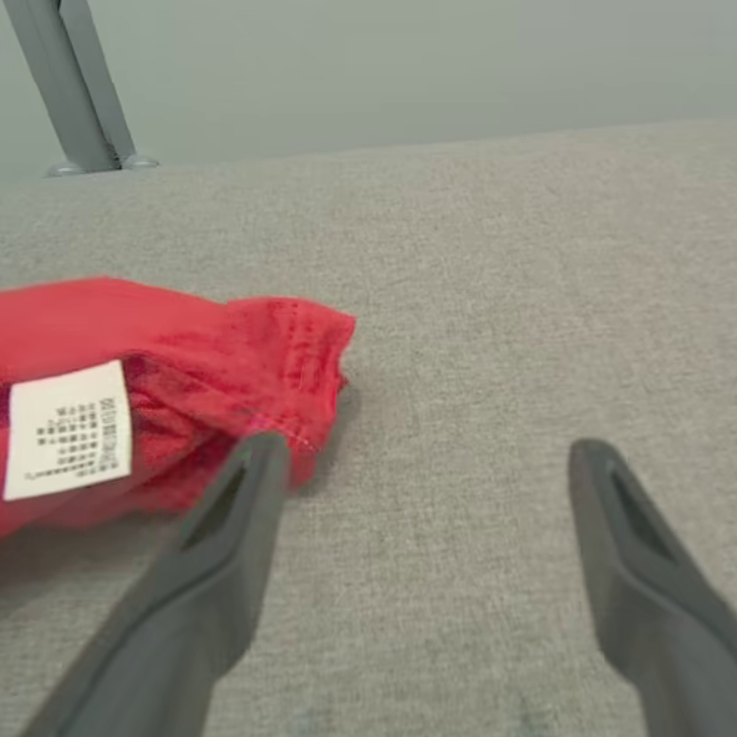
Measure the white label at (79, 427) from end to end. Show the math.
Physical span ≈ 2.6 cm
Edge pixels: (7, 442), (130, 417)
Span in the image = √((130 - 7)² + (442 - 417)²) = 126 px
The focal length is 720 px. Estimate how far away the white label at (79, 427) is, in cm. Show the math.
Distance = focal length · physical span / span in the image = 720 · 2.6 / 126 = 14.9 cm
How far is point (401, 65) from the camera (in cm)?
61.3
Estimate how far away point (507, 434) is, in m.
0.214
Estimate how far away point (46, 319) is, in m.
0.175
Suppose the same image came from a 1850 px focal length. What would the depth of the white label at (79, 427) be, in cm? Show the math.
Distance = focal length · physical span / span in the image = 1850 · 2.6 / 126 = 38.2 cm
